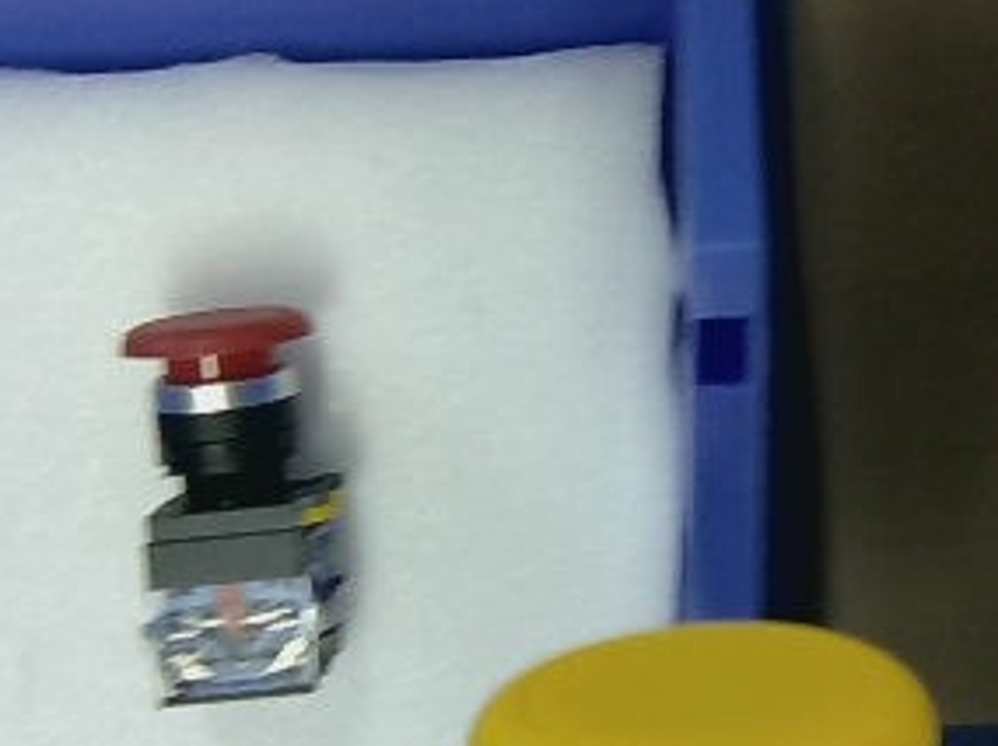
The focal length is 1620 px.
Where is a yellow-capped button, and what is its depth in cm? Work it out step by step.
Location: (688, 737)
Opposite edges: (470, 740), (936, 740)
Apparent span = 936 - 470 = 466 px
Physical span: about 4.2 cm
Distance from the camera = focal length * physical span / apparent span = 1620 * 4.2 / 466 = 14.6 cm
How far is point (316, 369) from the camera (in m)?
0.353
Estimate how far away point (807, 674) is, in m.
0.154
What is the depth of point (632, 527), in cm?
35.6
